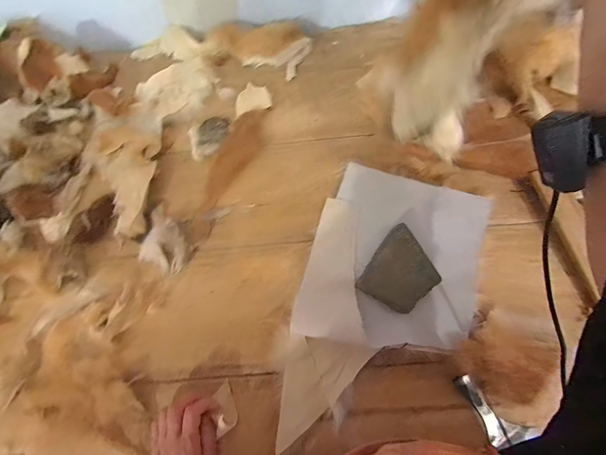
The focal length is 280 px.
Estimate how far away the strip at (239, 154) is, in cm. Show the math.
Edges: (264, 108), (204, 211)
Real span ~ 24.1 cm
Apparent span = sqrt((264 - 204)**2 + (211 - 108)**2) = 119 px
Depth = focal length * real span / apparent span = 280 * 24.1 / 119 = 56.7 cm
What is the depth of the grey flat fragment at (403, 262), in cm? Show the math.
Edges: (358, 289), (414, 235)
Real span ~ 12.9 cm
Apparent span = sqrt((414 - 358)**2 + (289 - 235)**2) = 78 px
Depth = focal length * real span / apparent span = 280 * 12.9 / 78 = 46.3 cm
